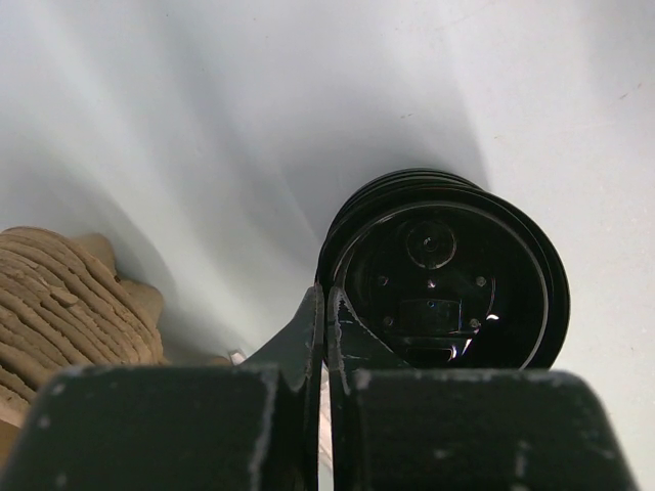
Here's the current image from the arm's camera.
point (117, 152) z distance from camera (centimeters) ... 21.2
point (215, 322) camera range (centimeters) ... 25.2
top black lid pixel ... (450, 281)
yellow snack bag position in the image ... can't see any yellow snack bag
